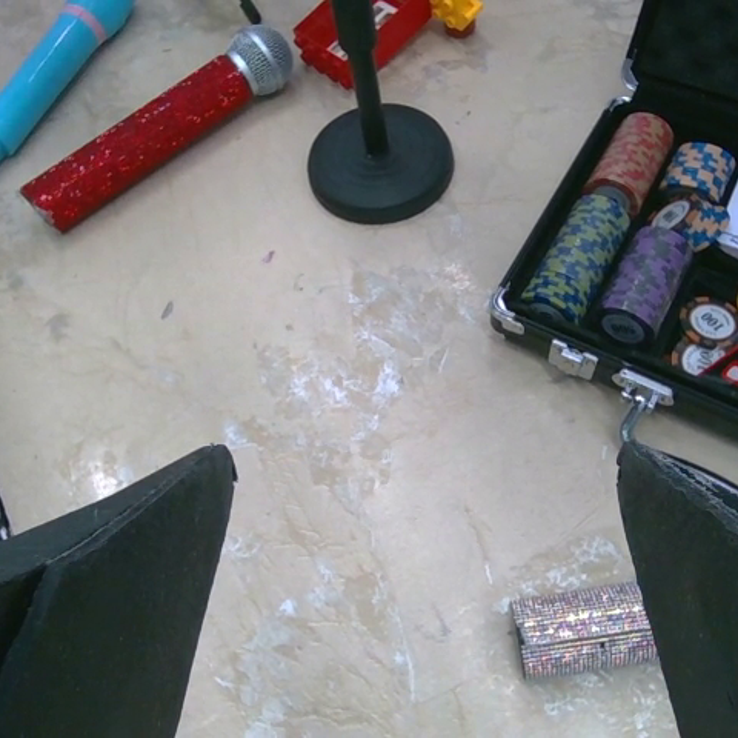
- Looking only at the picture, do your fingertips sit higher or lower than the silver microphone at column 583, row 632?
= higher
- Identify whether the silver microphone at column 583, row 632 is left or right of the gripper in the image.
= right
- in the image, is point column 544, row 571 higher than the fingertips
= no
